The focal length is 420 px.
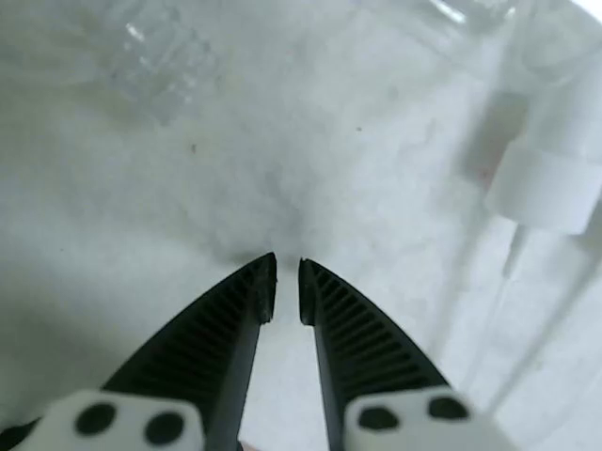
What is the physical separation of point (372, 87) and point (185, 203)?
6.2 centimetres

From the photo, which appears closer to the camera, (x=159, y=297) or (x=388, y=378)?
(x=388, y=378)

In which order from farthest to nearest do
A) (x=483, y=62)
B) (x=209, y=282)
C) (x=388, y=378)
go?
(x=209, y=282)
(x=483, y=62)
(x=388, y=378)

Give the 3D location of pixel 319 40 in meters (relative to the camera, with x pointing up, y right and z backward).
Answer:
(0.047, 0.002, -0.107)

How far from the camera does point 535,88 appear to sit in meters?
0.11

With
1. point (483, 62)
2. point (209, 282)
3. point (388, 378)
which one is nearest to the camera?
point (388, 378)

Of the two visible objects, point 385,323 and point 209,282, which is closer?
point 385,323

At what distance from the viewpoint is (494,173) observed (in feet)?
0.40

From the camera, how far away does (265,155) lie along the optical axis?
0.390 ft

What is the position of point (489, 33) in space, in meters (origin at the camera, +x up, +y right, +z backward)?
(0.048, 0.045, -0.106)

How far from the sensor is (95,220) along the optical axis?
0.13 m

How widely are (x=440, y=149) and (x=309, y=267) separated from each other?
50 millimetres

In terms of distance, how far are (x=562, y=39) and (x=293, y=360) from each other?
0.12 metres

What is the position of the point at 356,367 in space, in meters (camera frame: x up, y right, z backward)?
(-0.030, 0.010, -0.089)

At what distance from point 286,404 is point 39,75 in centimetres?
13.1

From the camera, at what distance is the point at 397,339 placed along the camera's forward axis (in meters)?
0.10

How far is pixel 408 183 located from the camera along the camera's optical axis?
0.400 feet

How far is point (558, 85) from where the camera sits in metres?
0.11

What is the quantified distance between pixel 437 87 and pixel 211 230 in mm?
76

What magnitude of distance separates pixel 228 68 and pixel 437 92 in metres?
0.06

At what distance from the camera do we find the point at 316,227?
0.13m

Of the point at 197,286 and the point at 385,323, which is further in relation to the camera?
the point at 197,286

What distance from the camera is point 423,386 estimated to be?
84 millimetres
